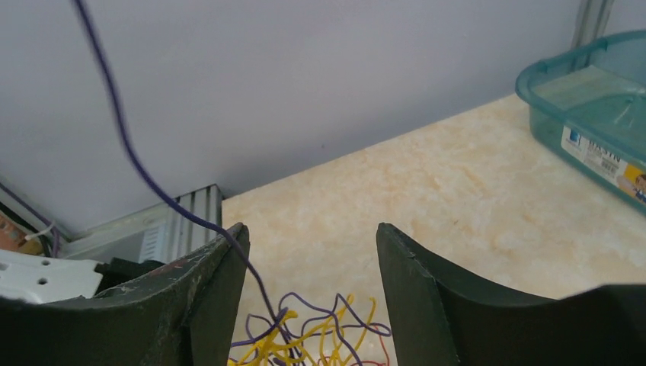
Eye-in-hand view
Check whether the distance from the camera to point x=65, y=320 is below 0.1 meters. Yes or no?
yes
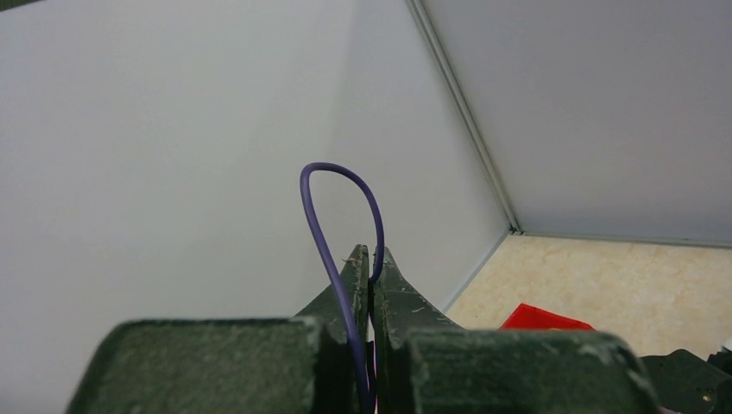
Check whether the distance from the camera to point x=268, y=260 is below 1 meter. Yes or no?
yes
